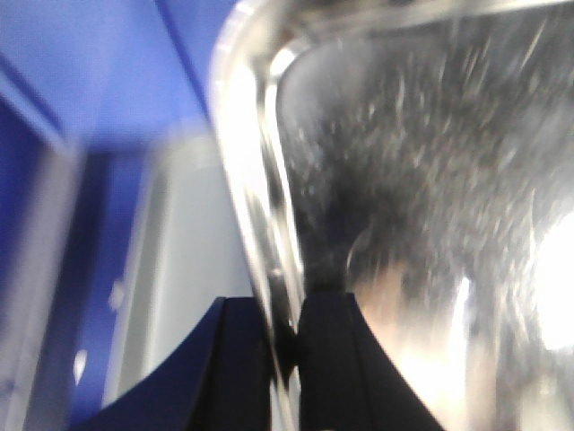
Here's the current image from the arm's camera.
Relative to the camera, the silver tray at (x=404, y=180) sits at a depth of 13.3 centimetres.
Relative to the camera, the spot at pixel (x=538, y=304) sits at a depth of 13.8 centimetres.
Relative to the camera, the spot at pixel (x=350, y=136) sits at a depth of 13.0 centimetres.
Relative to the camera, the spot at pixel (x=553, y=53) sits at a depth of 11.7 centimetres.
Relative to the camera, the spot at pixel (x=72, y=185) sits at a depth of 32.9 centimetres.
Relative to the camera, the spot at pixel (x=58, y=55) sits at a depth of 28.2 centimetres.
